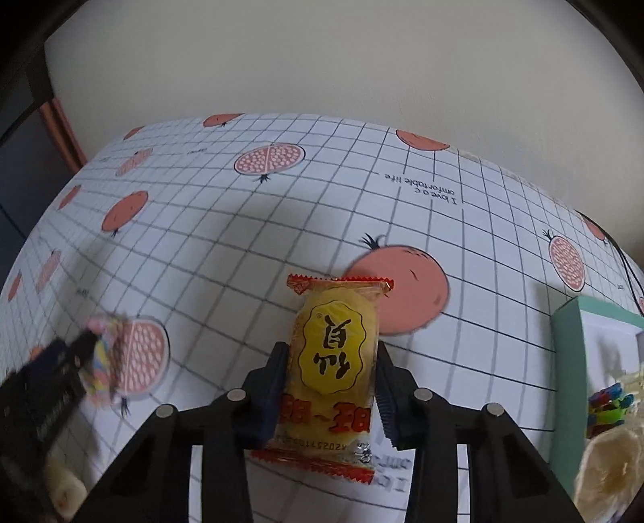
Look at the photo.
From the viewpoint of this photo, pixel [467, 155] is 0.232 m away.
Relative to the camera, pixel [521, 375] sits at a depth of 0.114 m.
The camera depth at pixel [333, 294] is 0.116 m.
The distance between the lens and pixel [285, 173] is 0.207 m.
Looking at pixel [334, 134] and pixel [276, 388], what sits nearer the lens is pixel [276, 388].
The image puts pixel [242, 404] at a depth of 0.072 m.
